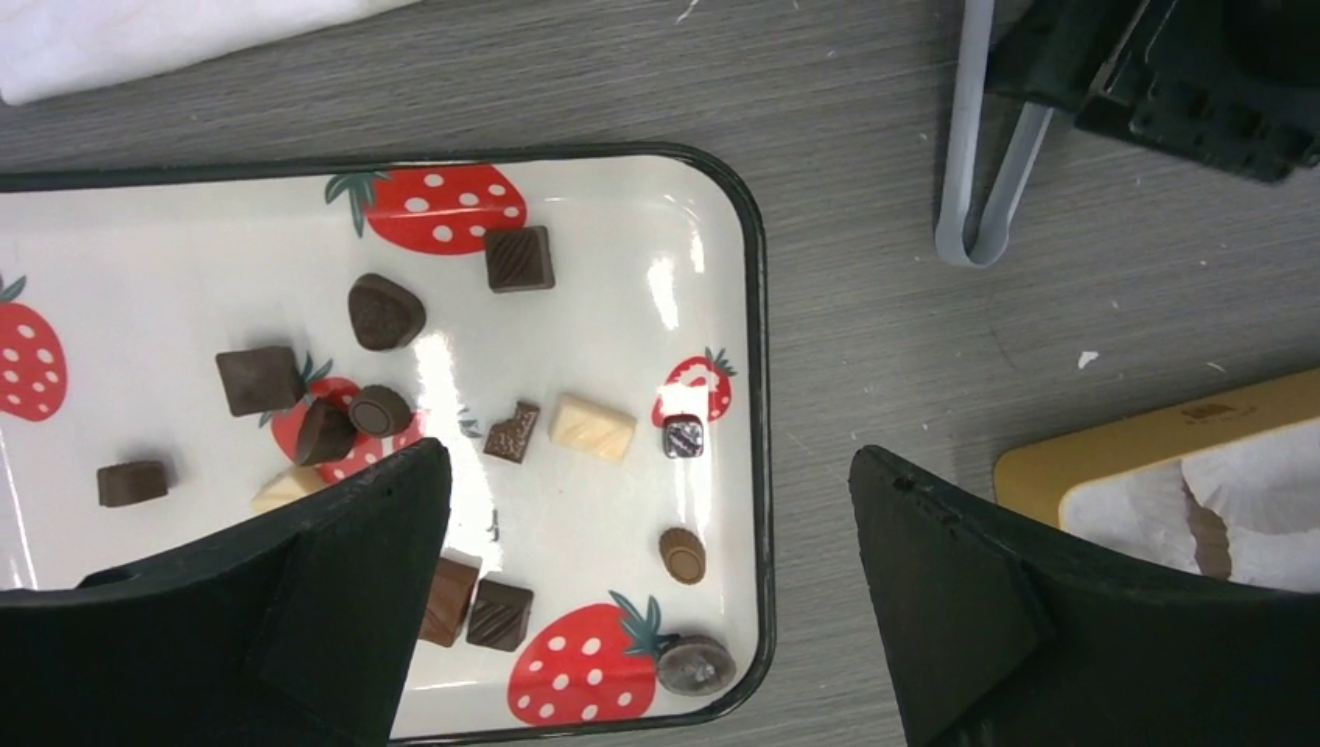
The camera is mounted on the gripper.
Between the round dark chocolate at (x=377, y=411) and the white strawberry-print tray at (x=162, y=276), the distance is 10.9 cm.
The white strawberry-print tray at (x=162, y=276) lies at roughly 28.4 cm from the camera.
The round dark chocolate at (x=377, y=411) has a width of 2.3 cm.
